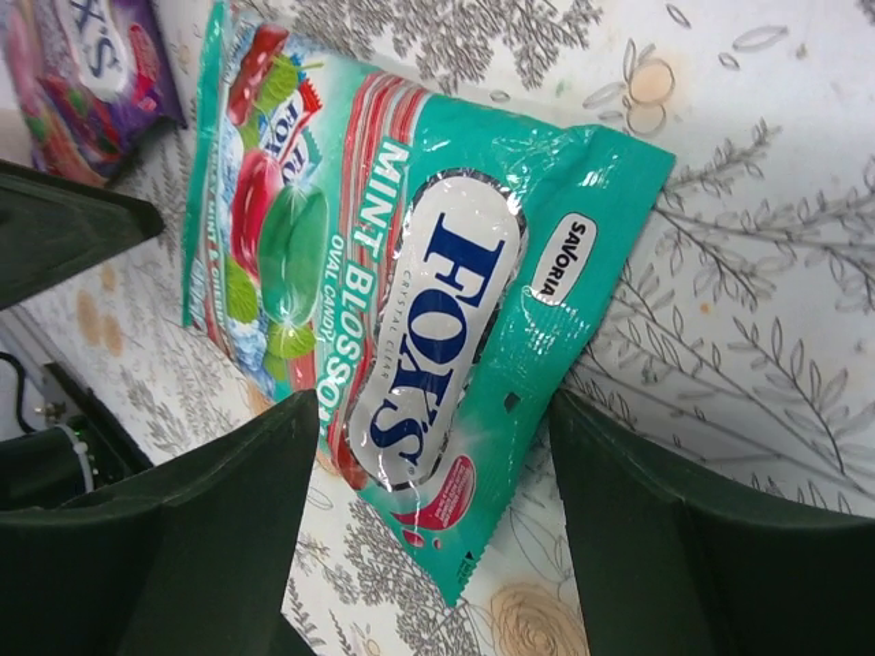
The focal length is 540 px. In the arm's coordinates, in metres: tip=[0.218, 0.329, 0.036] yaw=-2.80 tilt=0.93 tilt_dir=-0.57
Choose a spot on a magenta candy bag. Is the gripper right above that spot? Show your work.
Magenta candy bag: pixel (86, 60)
Where the gripper would land: (433, 403)
Gap right in the image ≈ -0.195 m
Gap up in the image ≈ 0.123 m
Image right, in the arm's axes = (cos(yaw), sin(yaw)) = (cos(-2.80), sin(-2.80)) = (-0.942, -0.335)
Image up, in the arm's axes = (-sin(yaw), cos(yaw)) = (0.335, -0.942)
Move = gap right × image right + gap up × image up = -0.195 × (-0.942, -0.335) + 0.123 × (0.335, -0.942) = (0.225, -0.051) m
Target = tip + move = (0.218, 0.329) + (0.225, -0.051) = (0.443, 0.278) m
Distance to move = √(0.225² + (-0.051)²) = 0.231 m
Lined up (within 0.02 m)? 0.231 ≥ 0.02, so no
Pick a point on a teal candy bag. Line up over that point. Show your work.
Teal candy bag: pixel (408, 252)
Where the gripper would land: (433, 403)
Gap right in the image ≈ -0.006 m
Gap up in the image ≈ 0.041 m
Image right, in the arm's axes = (cos(yaw), sin(yaw)) = (cos(-2.80), sin(-2.80)) = (-0.942, -0.335)
Image up, in the arm's axes = (-sin(yaw), cos(yaw)) = (0.335, -0.942)
Move = gap right × image right + gap up × image up = -0.006 × (-0.942, -0.335) + 0.041 × (0.335, -0.942) = (0.019, -0.037) m
Target = tip + move = (0.218, 0.329) + (0.019, -0.037) = (0.237, 0.292) m
Distance to move = √(0.019² + (-0.037)²) = 0.042 m
Already lined up (within 0.02 m)? 0.042 ≥ 0.02, so no
